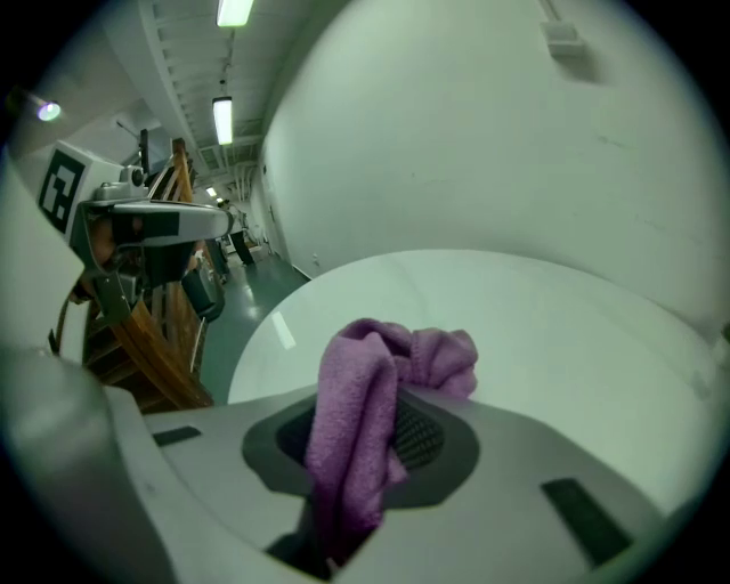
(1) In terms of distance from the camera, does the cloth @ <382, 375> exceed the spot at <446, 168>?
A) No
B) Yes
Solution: A)
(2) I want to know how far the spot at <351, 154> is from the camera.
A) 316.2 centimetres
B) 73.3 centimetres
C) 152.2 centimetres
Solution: B)
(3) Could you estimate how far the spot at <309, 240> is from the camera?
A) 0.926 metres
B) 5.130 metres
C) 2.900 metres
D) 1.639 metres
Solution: D)
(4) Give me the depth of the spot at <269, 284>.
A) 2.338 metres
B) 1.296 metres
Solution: A)
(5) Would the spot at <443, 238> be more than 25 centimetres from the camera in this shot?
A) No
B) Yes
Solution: B)
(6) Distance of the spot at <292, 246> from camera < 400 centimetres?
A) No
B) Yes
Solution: B)
